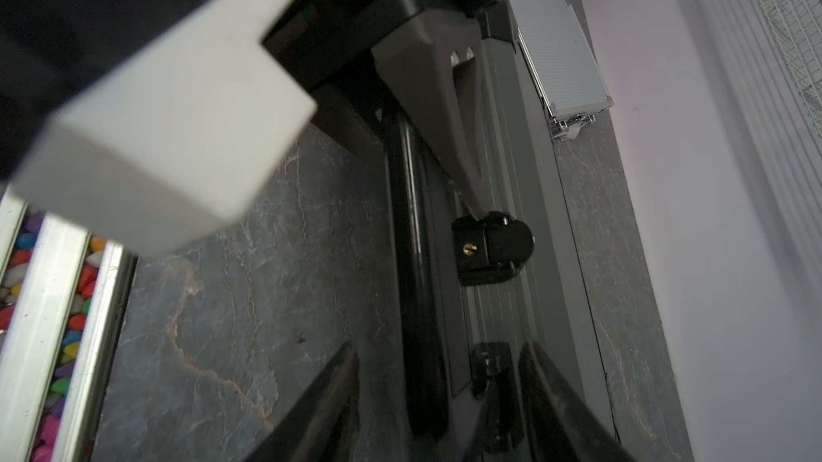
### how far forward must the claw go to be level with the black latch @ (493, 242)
43 mm.

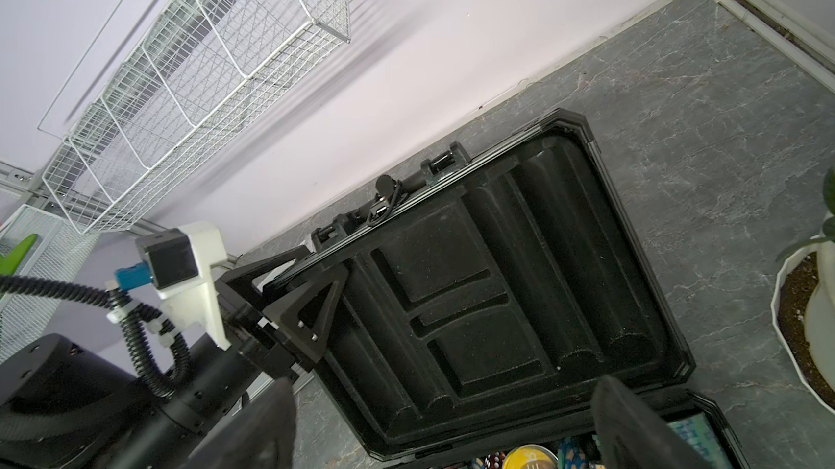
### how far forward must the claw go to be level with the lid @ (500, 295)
136 mm.

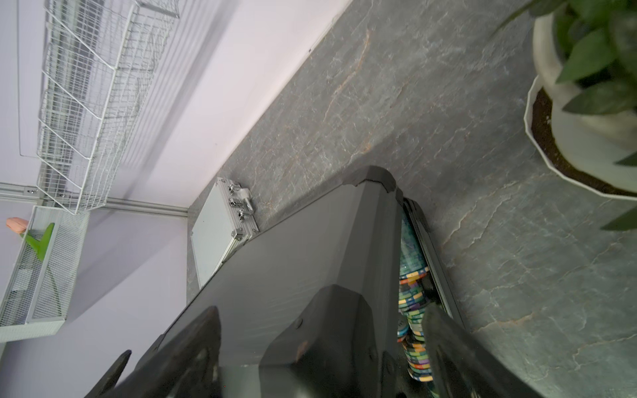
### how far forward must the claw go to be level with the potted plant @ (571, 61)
34 mm.

